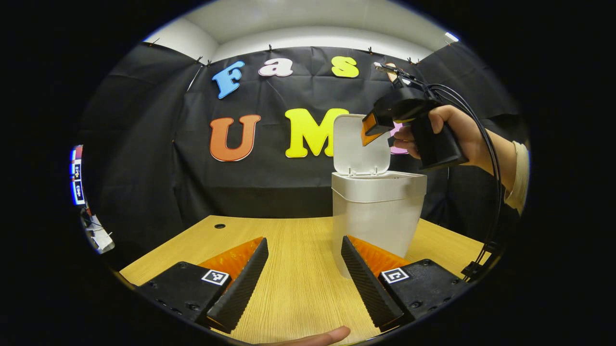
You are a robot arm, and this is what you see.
The surface at 283,191 farther than the surface at 395,203 by?
A: 47.0 centimetres B: 25.2 centimetres C: 13.5 centimetres
A
Depth reading at the surface at 410,196?
A: 16.4 centimetres B: 23.0 centimetres C: 32.3 centimetres
B
Now find how far the surface at 182,199 is from the surface at 395,203.
A: 94.5 centimetres B: 59.8 centimetres
A
